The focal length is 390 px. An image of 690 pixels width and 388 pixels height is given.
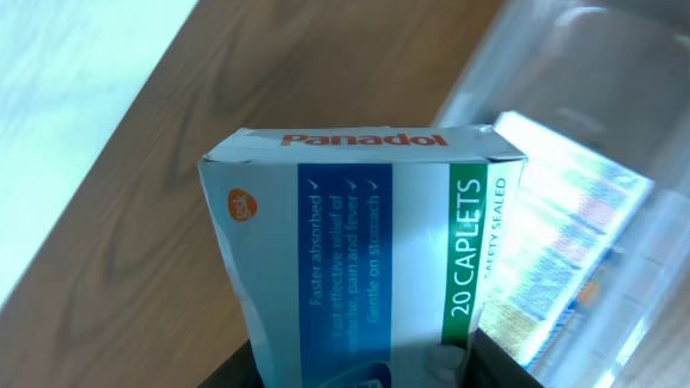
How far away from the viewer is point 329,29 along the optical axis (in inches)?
14.26

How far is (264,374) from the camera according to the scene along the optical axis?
6.9 cm

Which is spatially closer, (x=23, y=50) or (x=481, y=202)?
(x=481, y=202)

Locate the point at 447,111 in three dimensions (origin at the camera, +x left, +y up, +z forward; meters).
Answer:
(-0.084, 0.067, 0.312)

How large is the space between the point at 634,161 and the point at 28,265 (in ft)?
1.922

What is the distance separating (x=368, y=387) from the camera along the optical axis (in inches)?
2.71

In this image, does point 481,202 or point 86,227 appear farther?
point 86,227

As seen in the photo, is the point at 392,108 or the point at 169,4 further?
the point at 169,4

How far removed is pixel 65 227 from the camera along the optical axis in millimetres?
427

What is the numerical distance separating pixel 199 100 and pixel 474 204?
38.8 cm

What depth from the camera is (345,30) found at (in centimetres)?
35.7

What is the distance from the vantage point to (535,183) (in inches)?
9.99

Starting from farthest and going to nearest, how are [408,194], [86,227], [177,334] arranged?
[86,227] → [177,334] → [408,194]

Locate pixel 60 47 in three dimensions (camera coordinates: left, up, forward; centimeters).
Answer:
(23.2, 12.0, 32.5)

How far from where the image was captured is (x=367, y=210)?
0.060 metres

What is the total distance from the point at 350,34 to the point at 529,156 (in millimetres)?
195

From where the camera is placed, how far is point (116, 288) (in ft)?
1.285

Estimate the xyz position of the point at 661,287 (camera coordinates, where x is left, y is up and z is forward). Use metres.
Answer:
(-0.210, -0.062, 0.245)

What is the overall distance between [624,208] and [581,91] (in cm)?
9.7

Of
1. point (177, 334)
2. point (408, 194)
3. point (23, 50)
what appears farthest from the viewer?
point (177, 334)

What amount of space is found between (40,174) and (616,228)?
46.7 centimetres

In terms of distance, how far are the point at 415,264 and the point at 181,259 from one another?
356 millimetres

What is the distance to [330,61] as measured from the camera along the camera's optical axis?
0.356 m
